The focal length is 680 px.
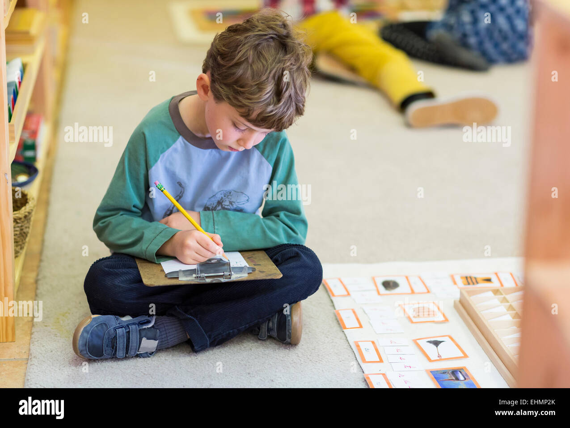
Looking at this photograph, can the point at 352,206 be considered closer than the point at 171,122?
No

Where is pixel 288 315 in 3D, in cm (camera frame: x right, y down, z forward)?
(1, 18, 123)

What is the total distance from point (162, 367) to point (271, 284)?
0.78 feet

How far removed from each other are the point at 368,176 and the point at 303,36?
90cm

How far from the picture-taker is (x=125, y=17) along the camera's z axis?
11.4ft

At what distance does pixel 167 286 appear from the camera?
1236 millimetres

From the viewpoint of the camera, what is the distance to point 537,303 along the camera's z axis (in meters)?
0.75

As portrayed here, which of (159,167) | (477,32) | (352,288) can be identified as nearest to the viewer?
(159,167)

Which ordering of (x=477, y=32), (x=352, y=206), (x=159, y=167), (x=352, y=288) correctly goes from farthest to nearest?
(x=477, y=32) > (x=352, y=206) > (x=352, y=288) > (x=159, y=167)

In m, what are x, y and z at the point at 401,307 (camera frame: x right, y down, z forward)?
(0.24, 0.19, 1.39)

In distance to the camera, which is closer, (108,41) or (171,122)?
(171,122)

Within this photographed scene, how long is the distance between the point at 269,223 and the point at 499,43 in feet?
6.62

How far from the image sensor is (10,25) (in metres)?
1.79

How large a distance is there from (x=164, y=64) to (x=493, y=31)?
1.38 meters

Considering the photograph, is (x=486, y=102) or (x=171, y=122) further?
(x=486, y=102)

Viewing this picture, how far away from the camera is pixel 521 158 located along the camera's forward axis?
2.17 metres

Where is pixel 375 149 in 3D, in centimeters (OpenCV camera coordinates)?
(29, -21, 218)

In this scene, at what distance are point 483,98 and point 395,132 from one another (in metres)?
0.31

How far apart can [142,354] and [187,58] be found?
1.93 meters

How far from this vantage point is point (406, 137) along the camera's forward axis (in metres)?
2.28

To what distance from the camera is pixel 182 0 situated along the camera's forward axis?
381 cm

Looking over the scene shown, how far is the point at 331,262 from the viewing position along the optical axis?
5.10ft

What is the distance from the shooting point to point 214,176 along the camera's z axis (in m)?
1.26
